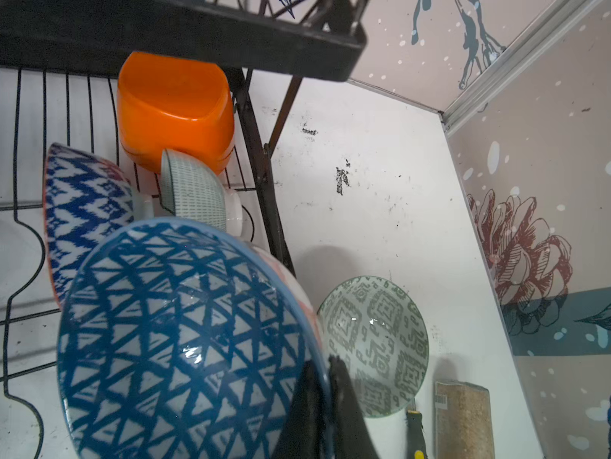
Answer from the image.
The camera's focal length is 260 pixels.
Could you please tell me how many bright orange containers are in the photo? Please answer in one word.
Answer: One
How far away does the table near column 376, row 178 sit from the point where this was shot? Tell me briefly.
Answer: Approximately 0.437 m.
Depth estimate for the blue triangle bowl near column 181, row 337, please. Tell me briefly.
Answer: 0.135 m from the camera.
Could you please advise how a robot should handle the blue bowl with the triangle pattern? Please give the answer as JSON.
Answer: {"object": "blue bowl with triangle pattern", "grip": "pinch the rim gently but firmly", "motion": "move slowly and avoid knocking the rack or other bowls", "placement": "set it down softly on a flat surface"}
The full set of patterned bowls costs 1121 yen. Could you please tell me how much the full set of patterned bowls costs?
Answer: It costs 1121 yen.
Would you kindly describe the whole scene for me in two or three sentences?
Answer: Several patterned bowls and a bright orange container are on or near a dark wire rack, with a blue bowl decorated with triangles close to the camera. A bowl with a grey-green pattern sits apart on a white surface. The walls or panels beyond are decorated with plant and flower designs.
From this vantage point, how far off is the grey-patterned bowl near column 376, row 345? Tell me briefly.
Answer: It's 0.291 m away.
